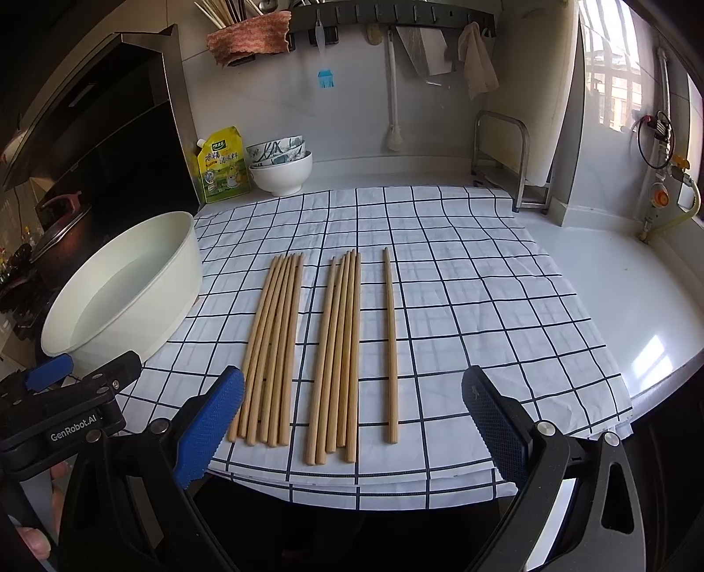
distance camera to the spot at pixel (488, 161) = 21.3 in
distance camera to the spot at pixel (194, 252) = 11.1 in
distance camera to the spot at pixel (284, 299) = 11.1 in
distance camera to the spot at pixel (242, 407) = 7.6 in
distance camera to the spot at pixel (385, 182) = 21.2 in
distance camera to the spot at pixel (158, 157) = 17.7 in
